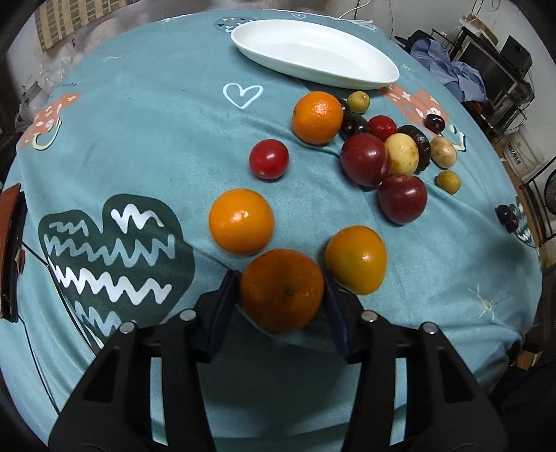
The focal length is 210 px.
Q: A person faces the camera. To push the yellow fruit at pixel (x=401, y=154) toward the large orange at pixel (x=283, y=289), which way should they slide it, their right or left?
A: right
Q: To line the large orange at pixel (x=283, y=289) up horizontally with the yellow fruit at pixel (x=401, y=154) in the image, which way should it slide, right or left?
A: right
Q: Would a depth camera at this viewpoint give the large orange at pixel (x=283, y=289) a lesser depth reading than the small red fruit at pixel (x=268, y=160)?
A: yes
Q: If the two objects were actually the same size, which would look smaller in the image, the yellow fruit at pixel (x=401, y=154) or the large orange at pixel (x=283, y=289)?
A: the yellow fruit
